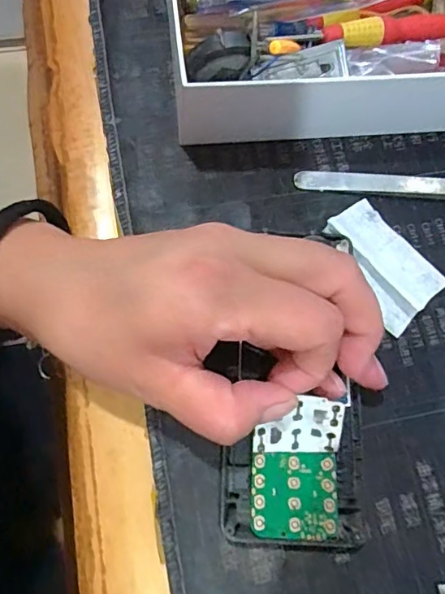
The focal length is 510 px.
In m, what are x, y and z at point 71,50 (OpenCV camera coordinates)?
(-0.086, -0.141, 0.274)

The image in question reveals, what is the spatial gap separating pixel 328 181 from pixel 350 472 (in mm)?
138

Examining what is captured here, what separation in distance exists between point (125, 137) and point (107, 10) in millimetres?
84

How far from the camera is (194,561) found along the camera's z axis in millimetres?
223

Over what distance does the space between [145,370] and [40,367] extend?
0.269 m

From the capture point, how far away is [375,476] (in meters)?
0.237

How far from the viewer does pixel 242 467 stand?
22.3 cm

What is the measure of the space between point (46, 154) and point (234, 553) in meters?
0.211

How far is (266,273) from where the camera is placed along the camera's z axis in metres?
0.180

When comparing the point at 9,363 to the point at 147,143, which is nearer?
the point at 147,143

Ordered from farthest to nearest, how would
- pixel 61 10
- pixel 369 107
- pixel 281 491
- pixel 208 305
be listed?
pixel 61 10, pixel 369 107, pixel 281 491, pixel 208 305

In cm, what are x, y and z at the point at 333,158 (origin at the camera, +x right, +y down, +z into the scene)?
(5.9, -7.5, 27.0)

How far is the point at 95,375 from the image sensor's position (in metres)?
0.193

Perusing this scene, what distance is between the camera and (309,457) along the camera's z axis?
22.3 cm

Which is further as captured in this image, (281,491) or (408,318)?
(408,318)

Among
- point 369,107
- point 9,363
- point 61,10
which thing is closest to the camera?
point 369,107

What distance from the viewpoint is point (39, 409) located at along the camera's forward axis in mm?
429

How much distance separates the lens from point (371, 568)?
23.0cm

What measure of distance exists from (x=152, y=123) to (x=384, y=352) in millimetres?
166

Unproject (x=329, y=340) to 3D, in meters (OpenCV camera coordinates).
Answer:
(0.036, 0.014, 0.181)

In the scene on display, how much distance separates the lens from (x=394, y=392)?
245 mm

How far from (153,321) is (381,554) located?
14.5 cm

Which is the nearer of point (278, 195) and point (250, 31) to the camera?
point (250, 31)
